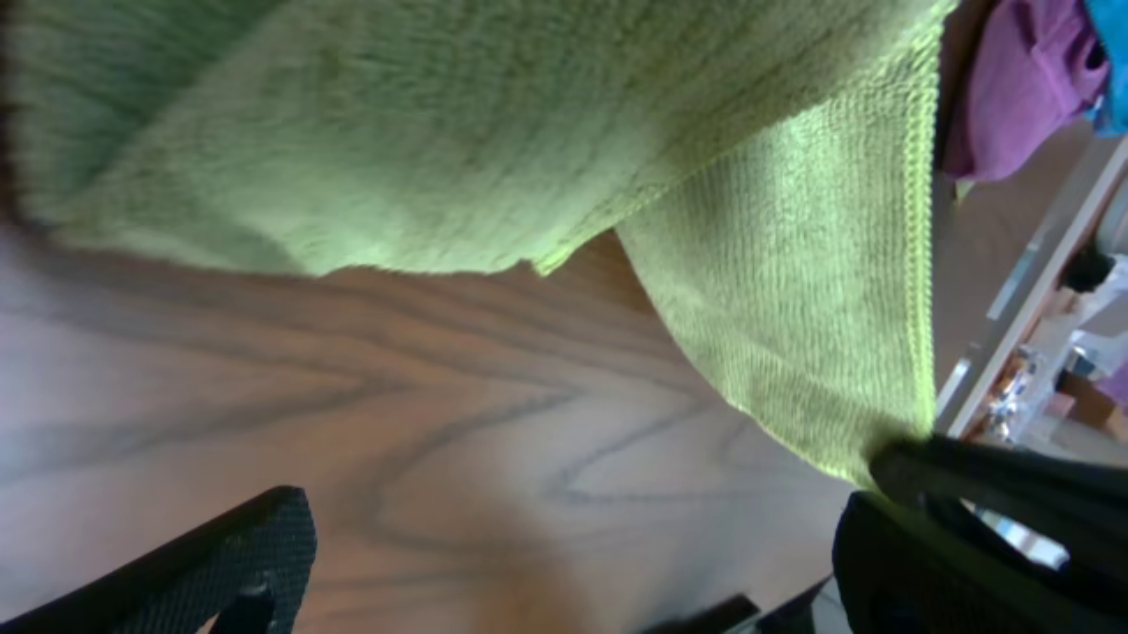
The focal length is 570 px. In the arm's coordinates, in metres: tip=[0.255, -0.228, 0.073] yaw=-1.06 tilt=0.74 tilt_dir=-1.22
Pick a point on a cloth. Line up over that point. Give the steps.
Cloth: pixel (1040, 69)
Where the gripper would land: (348, 316)
Error right in the image ≈ 0.438 m
Error up in the image ≈ 0.025 m
Image right, in the arm's axes = (cos(yaw), sin(yaw)) = (cos(-1.06), sin(-1.06)) = (0.489, -0.872)
Image up, in the arm's axes = (-sin(yaw), cos(yaw)) = (0.872, 0.489)
Move = error right × image right + error up × image up = 0.438 × (0.489, -0.872) + 0.025 × (0.872, 0.489) = (0.236, -0.370) m
New position = tip + move = (0.255, -0.228) + (0.236, -0.370) = (0.491, -0.598) m
Distance to move = √(0.236² + (-0.370)²) = 0.439 m
Lined up to begin with (within 0.02 m)? 0.439 ≥ 0.02, so no
